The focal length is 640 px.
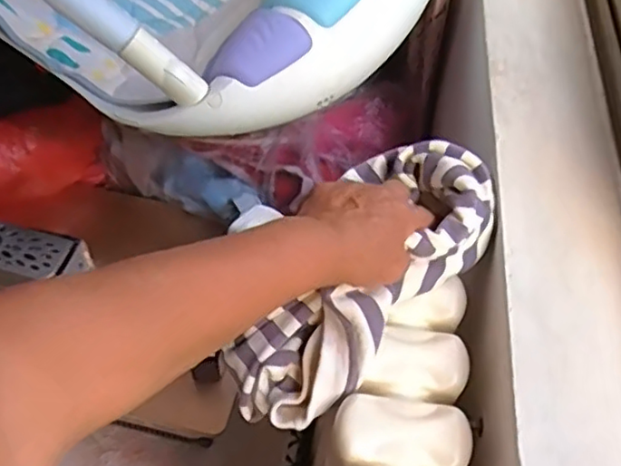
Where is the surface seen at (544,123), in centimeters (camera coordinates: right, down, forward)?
(21.4, -10.0, 58.5)

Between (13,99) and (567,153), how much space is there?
0.681 meters

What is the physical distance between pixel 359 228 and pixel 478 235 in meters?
0.133

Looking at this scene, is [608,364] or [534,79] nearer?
[608,364]

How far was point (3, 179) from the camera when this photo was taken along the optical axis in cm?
86.5

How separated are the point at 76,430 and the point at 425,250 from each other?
27.0cm

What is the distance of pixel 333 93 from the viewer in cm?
65.5

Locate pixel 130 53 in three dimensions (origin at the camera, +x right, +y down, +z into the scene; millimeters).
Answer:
(-166, -166, 592)

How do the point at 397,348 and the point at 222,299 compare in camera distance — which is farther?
the point at 397,348

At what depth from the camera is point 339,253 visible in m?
0.397

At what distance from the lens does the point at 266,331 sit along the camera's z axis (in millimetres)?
513

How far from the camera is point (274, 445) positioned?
2.685 feet

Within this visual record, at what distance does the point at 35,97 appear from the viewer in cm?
85.3

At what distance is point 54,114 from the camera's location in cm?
86.6

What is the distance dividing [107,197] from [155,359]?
75.0 centimetres

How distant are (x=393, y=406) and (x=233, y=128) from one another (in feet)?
1.062

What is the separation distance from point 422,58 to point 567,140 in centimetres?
39.9

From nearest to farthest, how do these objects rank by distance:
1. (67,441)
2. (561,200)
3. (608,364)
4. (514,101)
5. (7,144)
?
(67,441), (608,364), (561,200), (514,101), (7,144)

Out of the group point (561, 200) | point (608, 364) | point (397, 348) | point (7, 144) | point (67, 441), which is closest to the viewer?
point (67, 441)

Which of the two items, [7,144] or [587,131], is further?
[7,144]

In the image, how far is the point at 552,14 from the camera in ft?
2.260

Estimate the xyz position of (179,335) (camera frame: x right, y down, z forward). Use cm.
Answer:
(-6.4, 5.0, 31.0)

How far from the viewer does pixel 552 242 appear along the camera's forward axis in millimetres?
505
